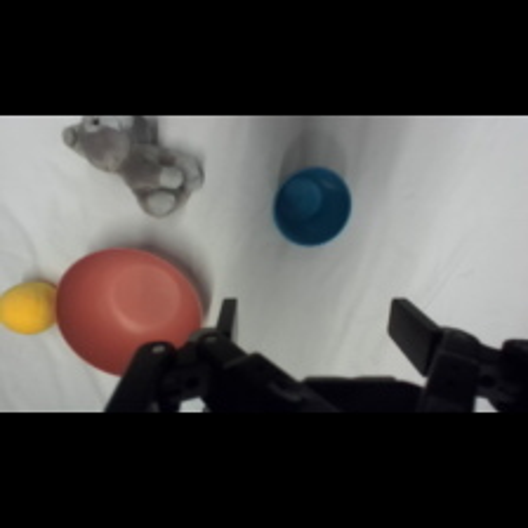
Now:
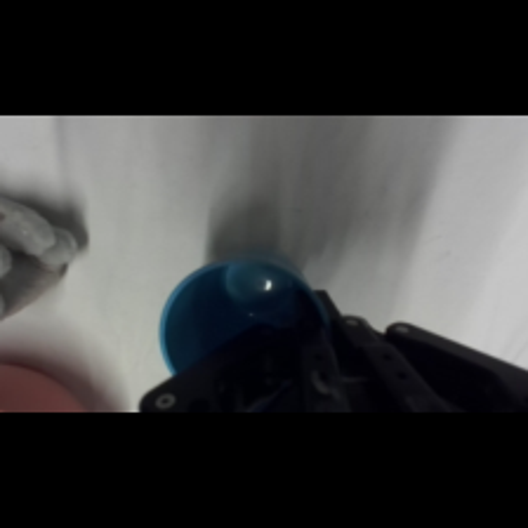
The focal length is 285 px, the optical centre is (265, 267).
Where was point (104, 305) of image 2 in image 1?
[207, 219]
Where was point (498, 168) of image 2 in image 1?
[440, 144]
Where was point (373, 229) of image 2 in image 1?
[367, 179]
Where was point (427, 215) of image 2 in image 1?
[399, 171]
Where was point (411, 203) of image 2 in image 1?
[389, 164]
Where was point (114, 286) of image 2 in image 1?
[214, 207]
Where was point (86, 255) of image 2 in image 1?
[202, 187]
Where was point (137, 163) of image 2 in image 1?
[236, 135]
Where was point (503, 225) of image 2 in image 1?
[444, 179]
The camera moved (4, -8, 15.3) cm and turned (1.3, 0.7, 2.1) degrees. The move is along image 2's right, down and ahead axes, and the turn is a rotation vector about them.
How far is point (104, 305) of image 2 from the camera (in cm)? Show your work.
Same point in image 1: (207, 219)
Lens distortion: small
With the camera's turn undone = (207, 219) rotated by (-1.3, -0.7, -2.1) degrees = (202, 228)
Parallax in x = 202 − 104 = 98 px
Pixels from centre = 202 − 265 = -63 px
Depth = (focal length × move right − pixels from centre × move ahead) ÷ parallax = (285 × 4 − (-63) × 15.3) ÷ 98 = (1140 − (-963.9)) ÷ 98 = 2103.9 ÷ 98 = 21.5 cm
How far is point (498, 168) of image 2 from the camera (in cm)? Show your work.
Same point in image 1: (440, 144)
Lens distortion: small
With the camera's turn undone = (440, 144) rotated by (-1.3, -0.7, -2.1) degrees = (429, 146)
Parallax in x = 429 − 498 = -69 px
Pixels from centre = 429 − 265 = 164 px
Depth = (focal length × move right − pixels from centre × move ahead) ÷ parallax = (285 × 4 − 164 × 15.3) ÷ (-69) = (1140 − 2509.2) ÷ (-69) = -1369.2 ÷ (-69) = 19.8 cm
